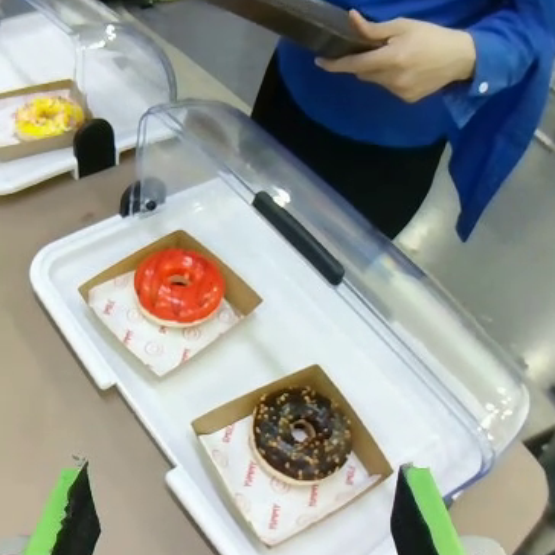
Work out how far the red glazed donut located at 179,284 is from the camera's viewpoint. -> 21.9 in from the camera.
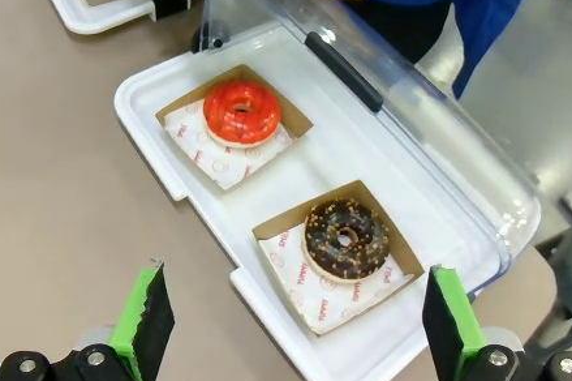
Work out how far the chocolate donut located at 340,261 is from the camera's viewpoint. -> 18.4 in from the camera.
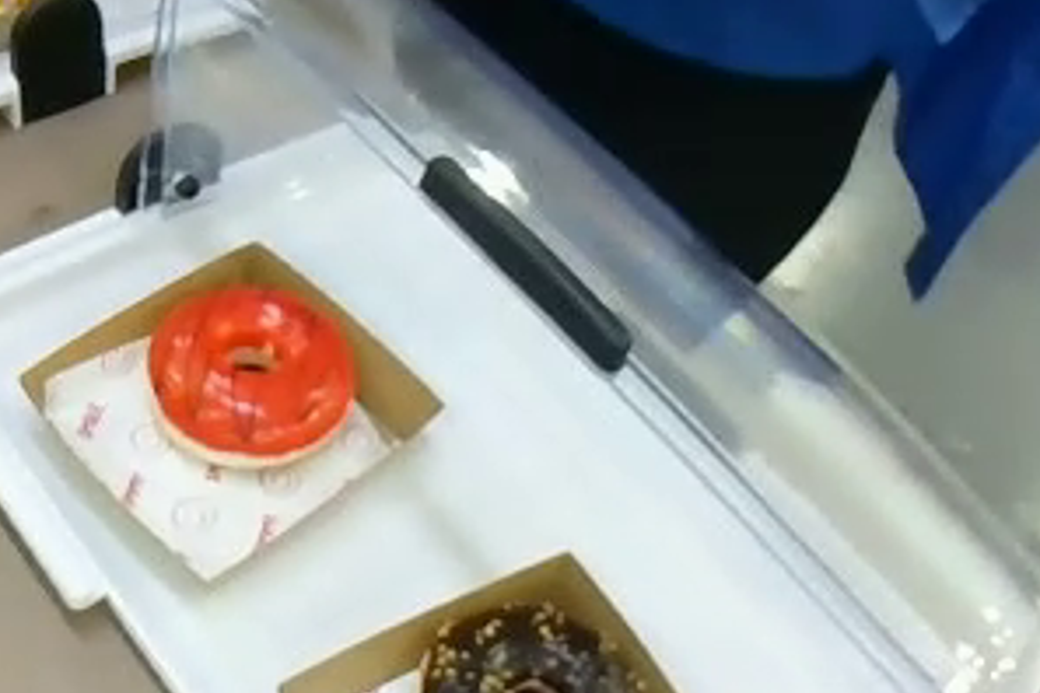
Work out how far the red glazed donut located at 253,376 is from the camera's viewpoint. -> 21.6 in from the camera.
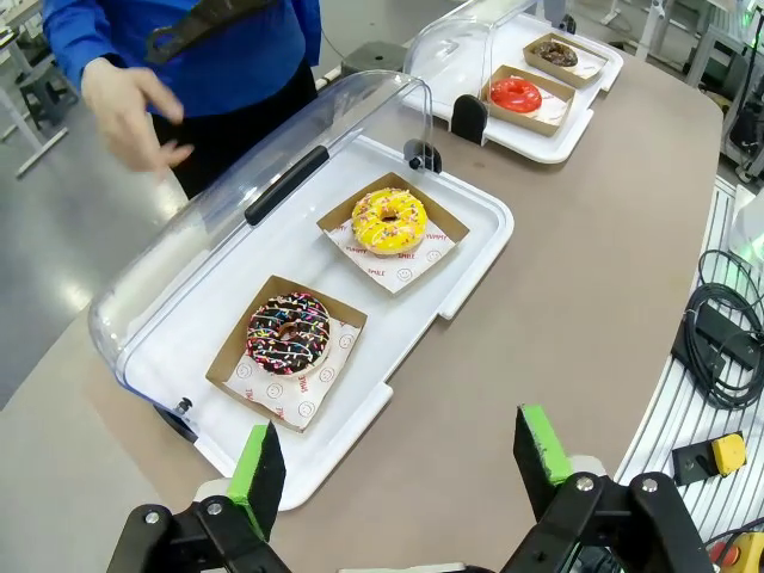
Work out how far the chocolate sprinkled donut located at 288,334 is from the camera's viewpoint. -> 17.6 in from the camera.
